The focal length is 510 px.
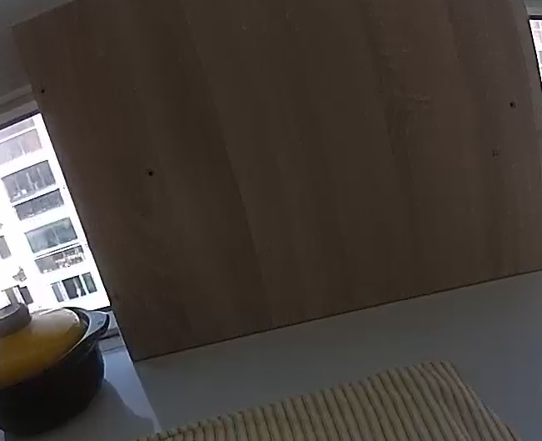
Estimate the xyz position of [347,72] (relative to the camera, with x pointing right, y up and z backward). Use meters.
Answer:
(0.083, 0.159, -0.524)

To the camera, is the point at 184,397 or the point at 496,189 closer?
the point at 184,397

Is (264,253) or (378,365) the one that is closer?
(378,365)

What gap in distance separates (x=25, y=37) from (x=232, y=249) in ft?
1.055

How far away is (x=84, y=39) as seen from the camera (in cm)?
48.5

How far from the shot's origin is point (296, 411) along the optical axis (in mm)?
422

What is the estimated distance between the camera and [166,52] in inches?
19.64

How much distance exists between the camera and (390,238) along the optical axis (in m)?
0.571

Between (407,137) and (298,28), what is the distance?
0.160 m

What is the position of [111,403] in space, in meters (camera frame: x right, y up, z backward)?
(-0.168, -0.191, -0.498)

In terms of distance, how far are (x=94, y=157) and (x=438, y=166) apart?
0.369 meters

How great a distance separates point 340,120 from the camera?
1.756 ft

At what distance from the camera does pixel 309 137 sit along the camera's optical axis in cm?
53.6

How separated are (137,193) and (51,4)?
240 millimetres

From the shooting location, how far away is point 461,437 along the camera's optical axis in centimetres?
35.6

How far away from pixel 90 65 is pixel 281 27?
19.5 cm

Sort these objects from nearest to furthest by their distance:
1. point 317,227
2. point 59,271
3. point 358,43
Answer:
point 358,43
point 317,227
point 59,271

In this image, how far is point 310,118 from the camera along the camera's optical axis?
1.741ft

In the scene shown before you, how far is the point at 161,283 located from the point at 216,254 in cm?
6.9

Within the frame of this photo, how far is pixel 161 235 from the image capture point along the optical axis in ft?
1.781

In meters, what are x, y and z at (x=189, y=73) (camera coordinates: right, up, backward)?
(-0.076, 0.153, -0.507)

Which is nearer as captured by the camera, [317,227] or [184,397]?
[184,397]

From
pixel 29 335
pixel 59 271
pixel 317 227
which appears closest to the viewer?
pixel 29 335
